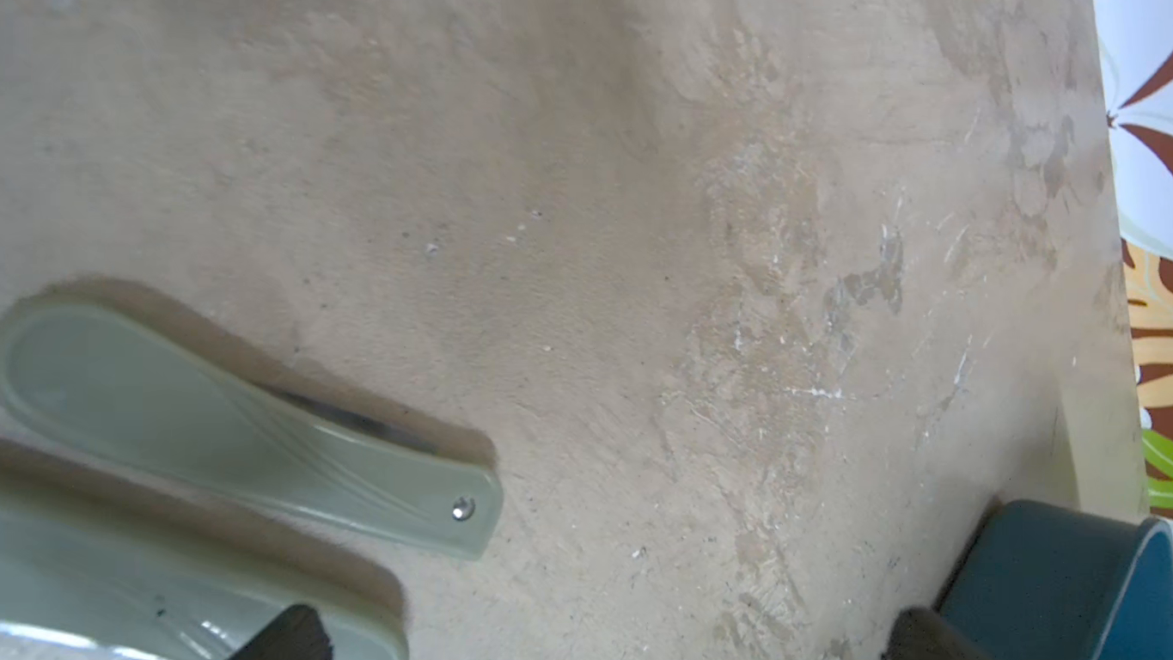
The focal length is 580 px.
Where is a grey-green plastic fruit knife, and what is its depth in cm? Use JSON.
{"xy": [91, 377], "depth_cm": 9.8}
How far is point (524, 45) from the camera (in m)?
0.145
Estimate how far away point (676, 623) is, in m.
0.195
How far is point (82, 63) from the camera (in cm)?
10.1
